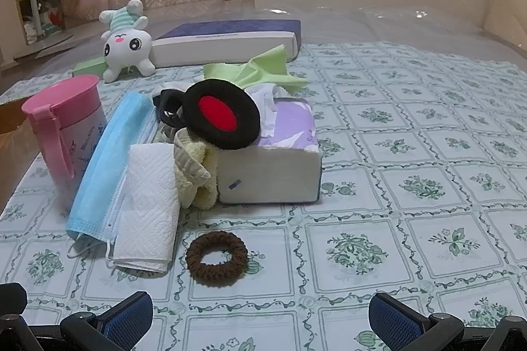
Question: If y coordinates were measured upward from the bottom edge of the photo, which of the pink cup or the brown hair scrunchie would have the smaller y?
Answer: the brown hair scrunchie

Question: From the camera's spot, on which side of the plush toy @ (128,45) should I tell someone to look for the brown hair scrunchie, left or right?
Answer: right

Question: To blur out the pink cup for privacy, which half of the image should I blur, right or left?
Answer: left

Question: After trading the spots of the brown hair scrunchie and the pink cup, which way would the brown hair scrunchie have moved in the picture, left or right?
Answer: left

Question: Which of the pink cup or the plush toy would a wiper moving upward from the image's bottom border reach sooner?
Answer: the pink cup

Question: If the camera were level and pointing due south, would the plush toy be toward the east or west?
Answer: east

